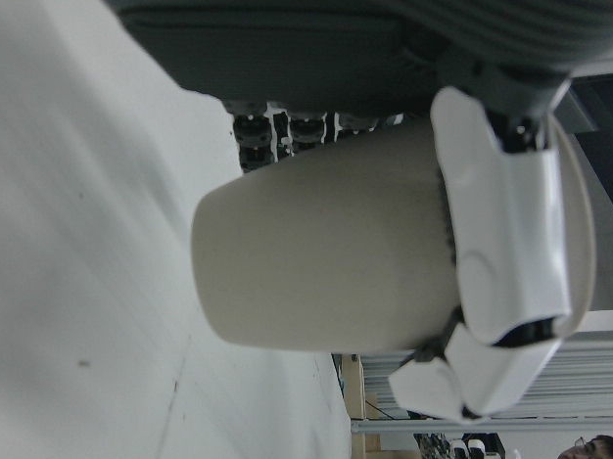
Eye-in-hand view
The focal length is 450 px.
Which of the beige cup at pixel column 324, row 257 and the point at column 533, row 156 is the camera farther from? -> beige cup at pixel column 324, row 257
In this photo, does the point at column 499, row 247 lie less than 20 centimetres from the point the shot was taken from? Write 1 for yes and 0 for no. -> 1
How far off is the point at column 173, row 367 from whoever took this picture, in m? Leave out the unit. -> 0.299
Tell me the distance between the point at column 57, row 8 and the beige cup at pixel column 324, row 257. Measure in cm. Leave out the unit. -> 19.4
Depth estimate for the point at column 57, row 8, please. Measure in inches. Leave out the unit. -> 8.3
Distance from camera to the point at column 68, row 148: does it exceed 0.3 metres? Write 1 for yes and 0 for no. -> 0
